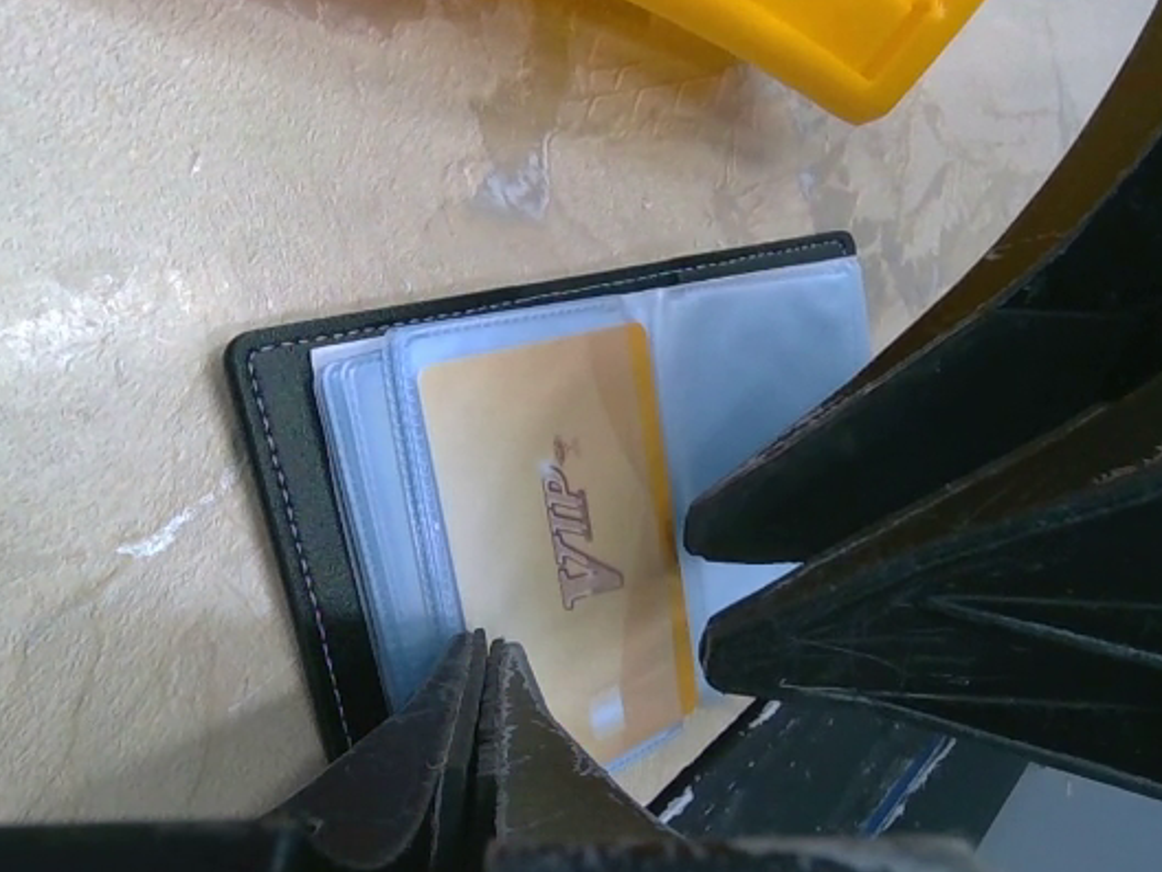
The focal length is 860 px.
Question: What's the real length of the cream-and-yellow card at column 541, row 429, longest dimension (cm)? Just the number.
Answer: 8.3

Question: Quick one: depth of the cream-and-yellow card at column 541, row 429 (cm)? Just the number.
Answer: 15.7

